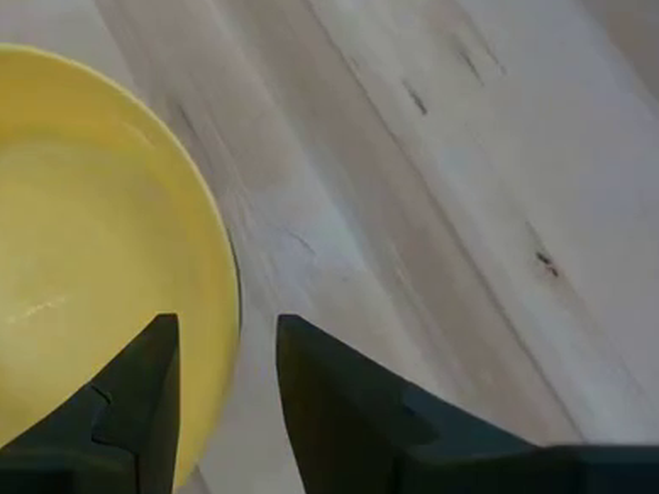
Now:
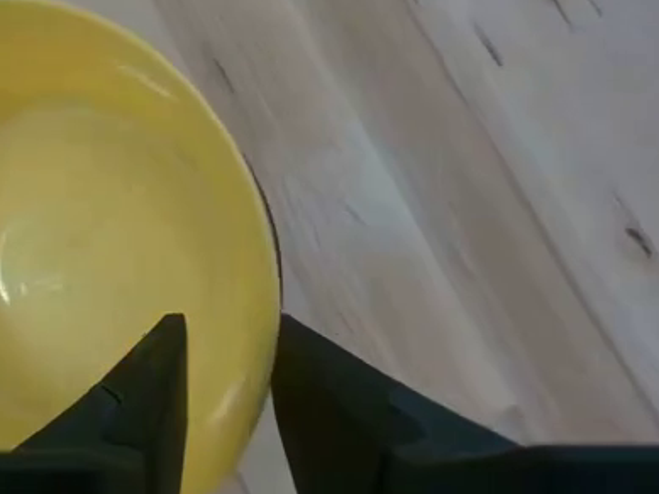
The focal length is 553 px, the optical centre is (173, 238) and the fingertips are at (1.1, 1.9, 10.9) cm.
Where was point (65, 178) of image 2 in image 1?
[46, 208]
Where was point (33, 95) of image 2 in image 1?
[19, 132]
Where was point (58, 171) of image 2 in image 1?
[40, 201]
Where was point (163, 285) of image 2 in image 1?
[135, 304]
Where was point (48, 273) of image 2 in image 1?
[27, 295]
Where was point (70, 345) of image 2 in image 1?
[46, 364]
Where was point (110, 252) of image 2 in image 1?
[87, 276]
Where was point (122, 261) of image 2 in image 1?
[98, 283]
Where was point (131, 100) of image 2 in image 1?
[107, 136]
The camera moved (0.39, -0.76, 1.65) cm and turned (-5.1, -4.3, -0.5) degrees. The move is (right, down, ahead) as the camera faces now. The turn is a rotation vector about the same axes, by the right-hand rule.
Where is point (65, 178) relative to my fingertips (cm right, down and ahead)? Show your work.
In image 1: (46, 208)
Lens distortion: small
With the camera's turn undone = (46, 208) rotated by (5.1, 4.3, 0.5) degrees = (89, 158)
Disparity in x = 89 - 65 = 24 px
Pixels from centre = 89 - 173 = -84 px
Depth = (focal length * move right - pixels from centre * move ahead) / disparity = (553 * 0.39 - (-84) * 1.65) / 24 = (215.67 - (-138.6)) / 24 = 354.27 / 24 = 14.8 cm
Right of the camera = (x - centre x) * depth / focal length = (65 - 173) * 14.8 / 553 = -2.9 cm
Down from the camera = (y - centre y) * depth / focal length = (178 - 238) * 14.8 / 553 = -1.6 cm
From the fingertips = (right, down, depth) - fingertips = (-2.9, -1.6, 14.8) - (1.1, 1.9, 10.9) = (-4.0, -3.5, 3.9) cm
Between the fingers? no
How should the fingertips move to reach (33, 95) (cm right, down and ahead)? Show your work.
In image 1: (19, 132)
Lens distortion: small
With the camera's turn undone = (19, 132) rotated by (5.1, 4.3, 0.5) degrees = (61, 81)
Disparity in x = 61 - 33 = 28 px
Pixels from centre = 61 - 173 = -112 px
Depth = (focal length * move right - pixels from centre * move ahead) / disparity = (553 * 0.39 - (-112) * 1.65) / 28 = (215.67 - (-184.8)) / 28 = 400.47 / 28 = 14.3 cm
Right of the camera = (x - centre x) * depth / focal length = (33 - 173) * 14.3 / 553 = -3.6 cm
Down from the camera = (y - centre y) * depth / focal length = (95 - 238) * 14.3 / 553 = -3.7 cm
From the fingertips = (right, down, depth) - fingertips = (-3.6, -3.7, 14.3) - (1.1, 1.9, 10.9) = (-4.7, -5.6, 3.4) cm
Between the fingers? no
